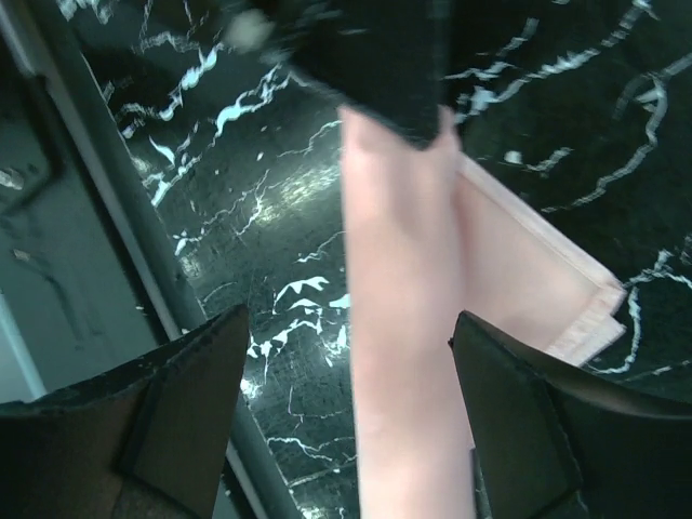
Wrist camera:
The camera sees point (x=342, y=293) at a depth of 23 centimetres.
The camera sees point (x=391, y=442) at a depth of 19 centimetres.
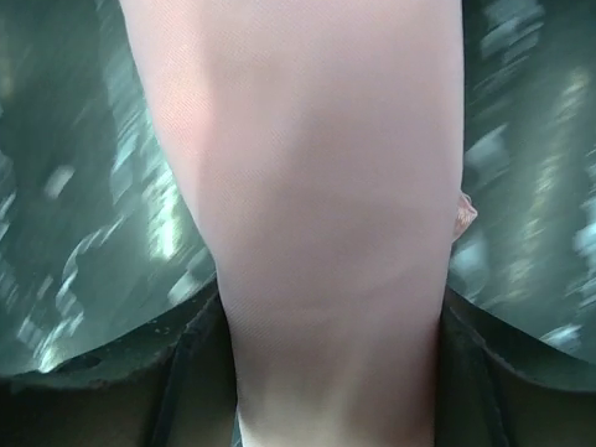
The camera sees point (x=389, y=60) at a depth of 9 centimetres.
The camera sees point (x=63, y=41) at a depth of 13 centimetres.
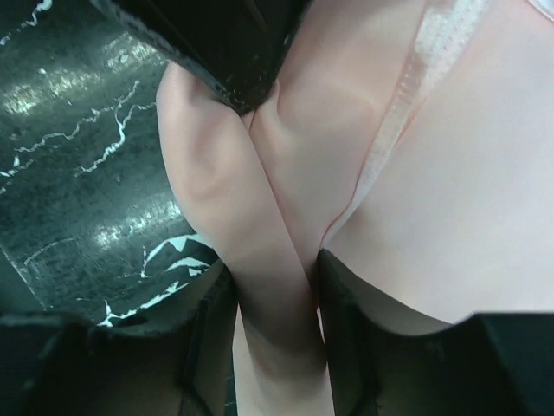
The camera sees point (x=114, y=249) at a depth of 15 centimetres.
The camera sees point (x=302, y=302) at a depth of 13 centimetres.
